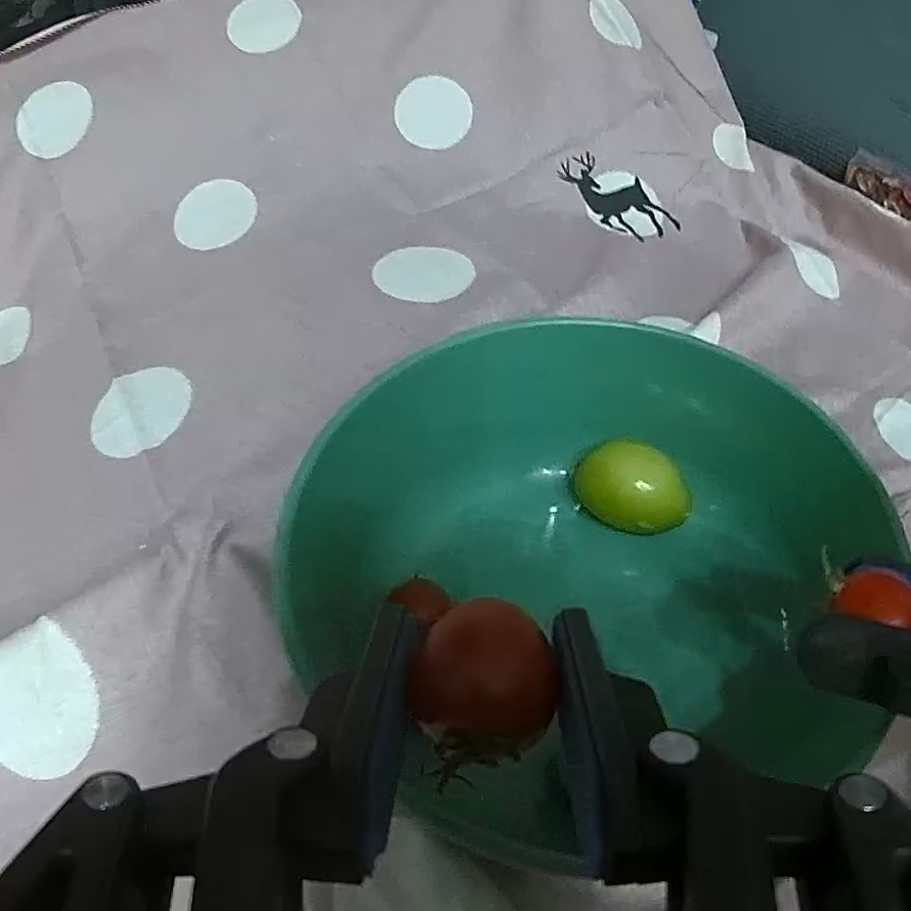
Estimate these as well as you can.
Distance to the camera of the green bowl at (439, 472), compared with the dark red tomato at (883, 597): farther.
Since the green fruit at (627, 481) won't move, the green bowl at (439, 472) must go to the right in the image to meet it.
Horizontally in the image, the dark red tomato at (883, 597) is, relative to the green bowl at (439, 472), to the right.
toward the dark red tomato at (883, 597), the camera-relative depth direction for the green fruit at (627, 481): closer
